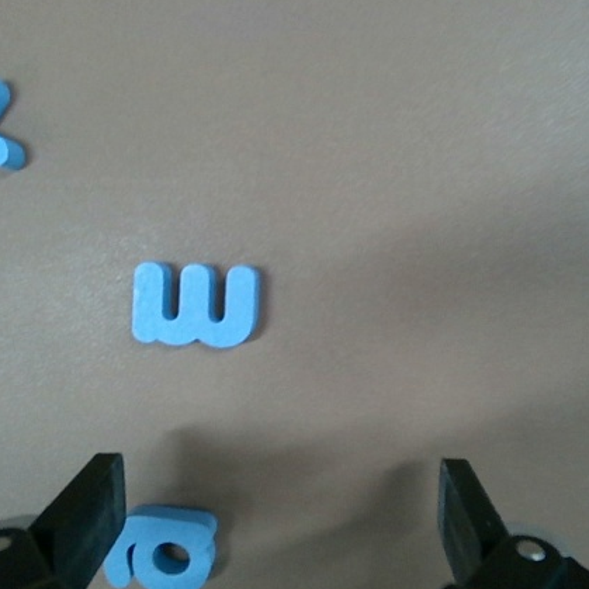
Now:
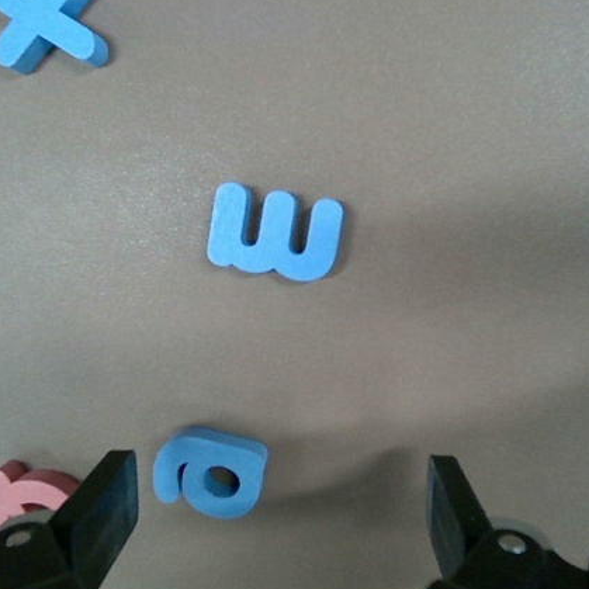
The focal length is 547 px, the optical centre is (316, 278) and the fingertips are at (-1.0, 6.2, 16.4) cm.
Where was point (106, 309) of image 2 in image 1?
[44, 399]
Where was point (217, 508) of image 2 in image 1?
[170, 586]
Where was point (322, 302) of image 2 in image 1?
[251, 364]
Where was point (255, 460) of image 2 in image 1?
[202, 531]
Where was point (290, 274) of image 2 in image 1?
[213, 342]
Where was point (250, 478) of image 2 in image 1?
[200, 551]
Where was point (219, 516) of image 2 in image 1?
out of view
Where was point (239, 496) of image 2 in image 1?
[191, 571]
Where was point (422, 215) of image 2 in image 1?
[335, 267]
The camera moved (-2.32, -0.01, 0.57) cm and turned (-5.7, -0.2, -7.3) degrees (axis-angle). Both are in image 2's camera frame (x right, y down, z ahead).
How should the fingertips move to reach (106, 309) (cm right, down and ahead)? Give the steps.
Match in image 1: (44, 399)
Lens distortion: small
With the camera's turn undone = (44, 399) rotated by (5.7, 0.2, 7.3) degrees = (41, 308)
Shift in x = 41 - 106 = -65 px
Pixels from centre = 41 - 316 = -275 px
Depth = (focal length * move right - pixels from centre * move ahead) / shift = (547 * (-2.32) - (-275) * 0.57) / (-65) = (-1269.04 - (-156.75)) / (-65) = -1112.29 / (-65) = 17.1 cm
Right of the camera = (x - centre x) * depth / focal length = (106 - 316) * 17.1 / 547 = -6.6 cm
Down from the camera = (y - centre y) * depth / focal length = (309 - 278) * 17.1 / 547 = 1.0 cm
From the fingertips = (right, down, depth) - fingertips = (-6.6, 1.0, 17.1) - (-1.0, 6.2, 16.4) = (-5.6, -5.2, 0.7) cm
Between the fingers? no
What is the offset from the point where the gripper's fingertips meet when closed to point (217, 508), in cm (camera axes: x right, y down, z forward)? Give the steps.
Match in image 1: (170, 586)
Lens distortion: small
With the camera's turn undone = (170, 586) rotated by (5.7, 0.2, 7.3) degrees = (146, 498)
Shift in x = 146 - 217 = -71 px
Pixels from centre = 146 - 316 = -170 px
Depth = (focal length * move right - pixels from centre * move ahead) / shift = (547 * (-2.32) - (-170) * 0.57) / (-71) = (-1269.04 - (-96.9)) / (-71) = -1172.14 / (-71) = 16.5 cm
Right of the camera = (x - centre x) * depth / focal length = (217 - 316) * 16.5 / 547 = -3.0 cm
Down from the camera = (y - centre y) * depth / focal length = (508 - 278) * 16.5 / 547 = 6.9 cm
From the fingertips = (right, down, depth) - fingertips = (-3.0, 6.9, 16.5) - (-1.0, 6.2, 16.4) = (-2.0, 0.7, 0.1) cm
Between the fingers? yes
